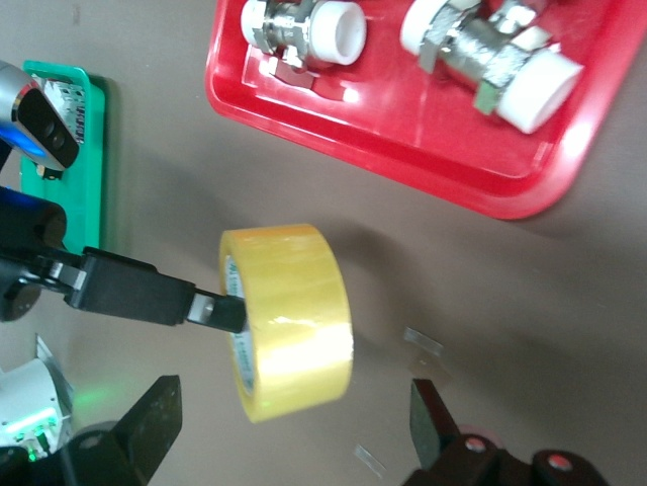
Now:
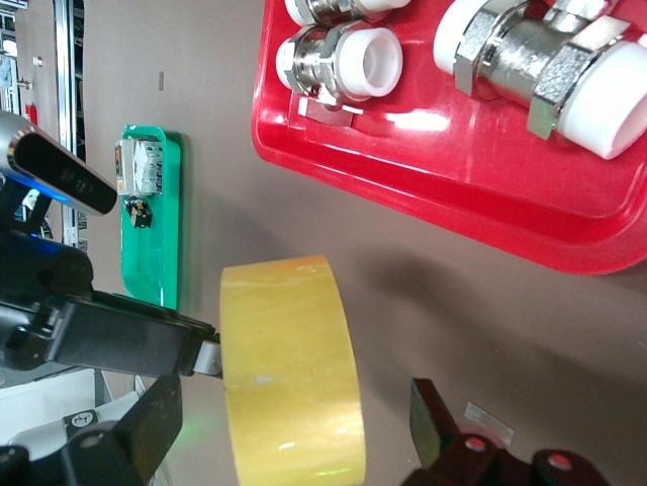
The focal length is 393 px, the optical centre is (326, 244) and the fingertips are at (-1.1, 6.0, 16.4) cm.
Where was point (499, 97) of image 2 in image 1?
[449, 78]
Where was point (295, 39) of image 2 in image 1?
[265, 0]
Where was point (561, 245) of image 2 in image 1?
[489, 197]
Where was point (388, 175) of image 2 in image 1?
[347, 135]
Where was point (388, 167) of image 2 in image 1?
[347, 128]
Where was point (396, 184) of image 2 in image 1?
[355, 144]
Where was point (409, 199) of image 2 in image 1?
[367, 157]
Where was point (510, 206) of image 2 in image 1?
[451, 166]
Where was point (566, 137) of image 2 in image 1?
[499, 115]
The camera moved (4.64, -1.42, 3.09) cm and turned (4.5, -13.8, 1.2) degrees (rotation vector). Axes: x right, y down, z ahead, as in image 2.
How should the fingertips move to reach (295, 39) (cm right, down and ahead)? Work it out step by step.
Same point in image 1: (265, 0)
Lens distortion: small
Corrected for the turn = (265, 0) rotated by (-4.5, 13.8, -1.2) degrees = (356, 43)
Shift in x = 356 - 295 = 61 px
Pixels from centre = 356 - 326 = 30 px
Depth = (focal length × move right - pixels from centre × move ahead) / shift = (393 × 4.64 - 30 × 3.09) / 61 = (1823.52 - 92.7) / 61 = 1730.82 / 61 = 28.4 cm
Right of the camera = (x - centre x) × depth / focal length = (295 - 326) × 28.4 / 393 = -2.2 cm
Down from the camera = (y - centre y) × depth / focal length = (39 - 244) × 28.4 / 393 = -14.8 cm
Offset = (right, down, depth) - fingertips = (-2.2, -14.8, 28.4) - (-1.1, 6.0, 16.4) = (-1.1, -20.8, 12.0) cm
Would the fingertips close on that exact spot? no
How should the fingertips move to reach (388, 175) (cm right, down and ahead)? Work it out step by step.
Same point in image 1: (347, 135)
Lens distortion: small
Corrected for the turn = (347, 135) rotated by (-4.5, 13.8, -1.2) degrees = (442, 162)
Shift in x = 442 - 388 = 54 px
Pixels from centre = 442 - 326 = 116 px
Depth = (focal length × move right - pixels from centre × move ahead) / shift = (393 × 4.64 - 116 × 3.09) / 54 = (1823.52 - 358.44) / 54 = 1465.08 / 54 = 27.1 cm
Right of the camera = (x - centre x) × depth / focal length = (388 - 326) × 27.1 / 393 = 4.3 cm
Down from the camera = (y - centre y) × depth / focal length = (175 - 244) × 27.1 / 393 = -4.8 cm
Offset = (right, down, depth) - fingertips = (4.3, -4.8, 27.1) - (-1.1, 6.0, 16.4) = (5.4, -10.8, 10.7) cm
Would the fingertips close on that exact spot? no
